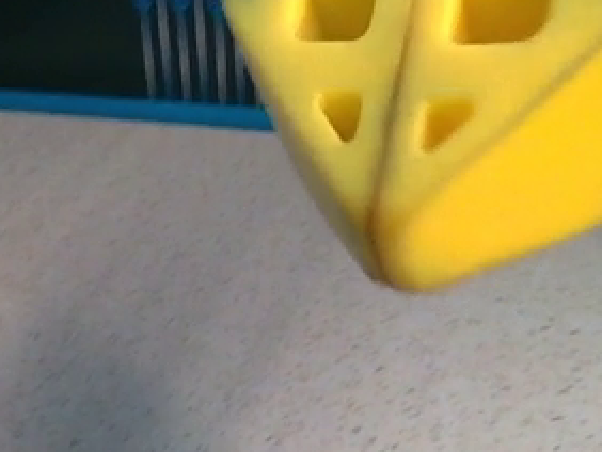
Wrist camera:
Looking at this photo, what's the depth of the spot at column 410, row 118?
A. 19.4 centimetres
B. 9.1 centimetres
B
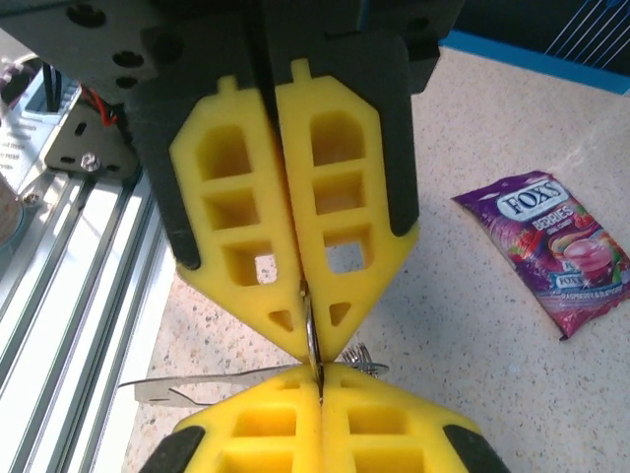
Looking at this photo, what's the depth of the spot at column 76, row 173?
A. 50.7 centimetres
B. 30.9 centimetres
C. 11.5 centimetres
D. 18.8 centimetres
B
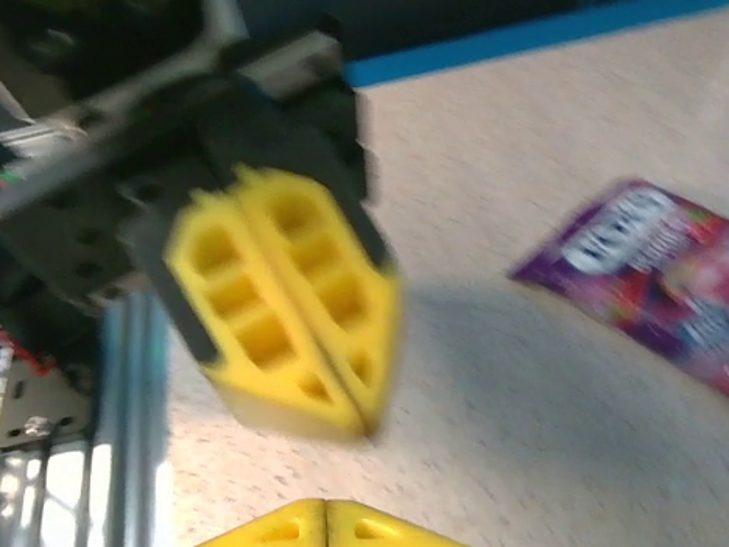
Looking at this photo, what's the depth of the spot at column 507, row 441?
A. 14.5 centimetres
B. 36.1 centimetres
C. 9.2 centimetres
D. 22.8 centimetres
B
